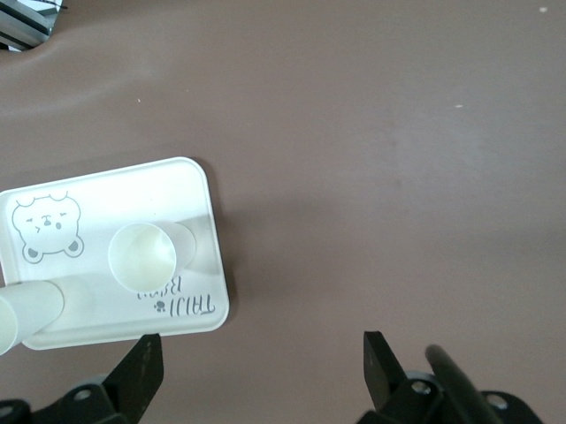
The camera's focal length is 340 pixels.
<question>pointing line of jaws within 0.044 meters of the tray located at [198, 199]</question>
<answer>nope</answer>
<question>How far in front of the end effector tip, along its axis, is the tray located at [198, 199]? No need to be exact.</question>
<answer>around 0.27 meters</answer>
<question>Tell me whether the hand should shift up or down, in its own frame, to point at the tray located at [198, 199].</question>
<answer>up</answer>
